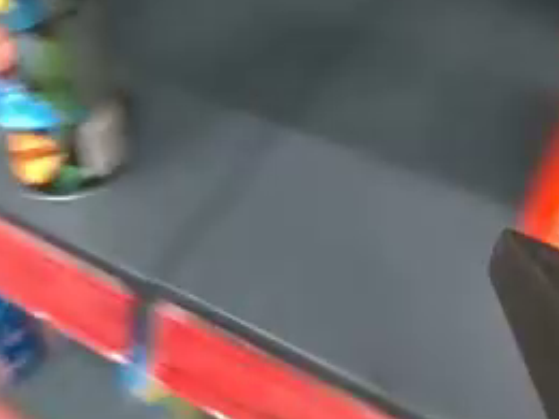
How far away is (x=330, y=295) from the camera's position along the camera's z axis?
0.310m

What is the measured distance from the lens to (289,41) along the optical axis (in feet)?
1.396

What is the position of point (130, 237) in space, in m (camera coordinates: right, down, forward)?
(-0.071, 0.013, 0.330)

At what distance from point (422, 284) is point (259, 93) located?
0.146m

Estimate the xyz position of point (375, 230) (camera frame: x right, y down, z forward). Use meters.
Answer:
(0.043, 0.010, 0.334)

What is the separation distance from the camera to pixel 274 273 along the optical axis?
0.317 m

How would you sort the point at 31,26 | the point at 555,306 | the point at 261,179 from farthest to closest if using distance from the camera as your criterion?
1. the point at 261,179
2. the point at 31,26
3. the point at 555,306

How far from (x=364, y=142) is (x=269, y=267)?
91mm

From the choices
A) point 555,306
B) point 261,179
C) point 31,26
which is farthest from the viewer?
point 261,179

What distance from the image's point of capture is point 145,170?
359 millimetres

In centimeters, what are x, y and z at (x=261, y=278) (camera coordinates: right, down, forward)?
(-0.8, 3.1, 31.6)

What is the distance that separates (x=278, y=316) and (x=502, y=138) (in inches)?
5.99

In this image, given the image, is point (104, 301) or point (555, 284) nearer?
point (555, 284)

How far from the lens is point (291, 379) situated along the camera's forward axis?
28.9cm

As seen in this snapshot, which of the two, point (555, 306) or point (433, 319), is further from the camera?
point (433, 319)

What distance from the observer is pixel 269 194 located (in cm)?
34.8

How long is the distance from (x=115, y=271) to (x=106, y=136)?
66mm

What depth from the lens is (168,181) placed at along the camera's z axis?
0.353m

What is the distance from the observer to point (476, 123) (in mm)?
379

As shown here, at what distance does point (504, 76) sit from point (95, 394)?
0.490 m

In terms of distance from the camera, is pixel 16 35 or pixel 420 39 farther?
pixel 420 39

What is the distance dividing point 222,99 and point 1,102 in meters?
0.132

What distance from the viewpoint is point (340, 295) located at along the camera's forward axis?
310mm
